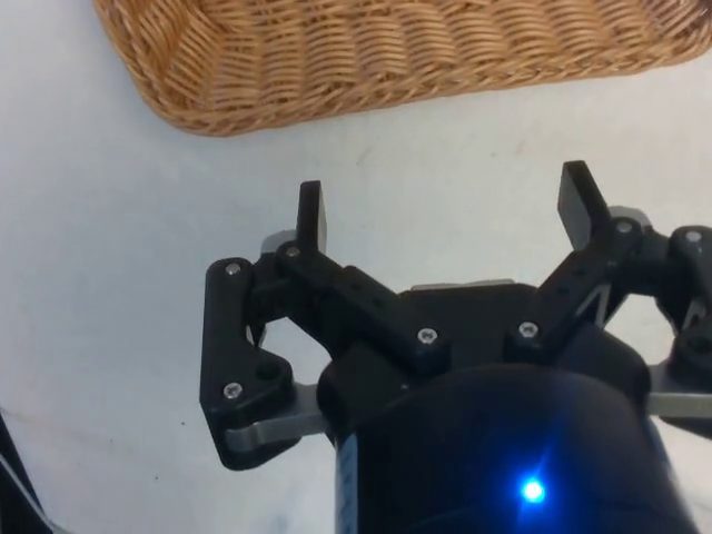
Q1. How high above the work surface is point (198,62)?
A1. 3.4 cm

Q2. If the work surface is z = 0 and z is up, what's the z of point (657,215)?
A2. 0.0 cm

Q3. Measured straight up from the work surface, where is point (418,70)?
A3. 5.8 cm

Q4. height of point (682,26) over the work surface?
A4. 5.9 cm

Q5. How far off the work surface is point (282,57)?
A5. 2.9 cm

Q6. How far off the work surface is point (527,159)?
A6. 0.0 cm

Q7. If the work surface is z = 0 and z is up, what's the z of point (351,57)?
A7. 4.2 cm

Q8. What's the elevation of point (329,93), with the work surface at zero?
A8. 6.0 cm

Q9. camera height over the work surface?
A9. 38.8 cm

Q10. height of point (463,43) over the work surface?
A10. 4.5 cm

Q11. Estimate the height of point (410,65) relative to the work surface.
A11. 5.4 cm

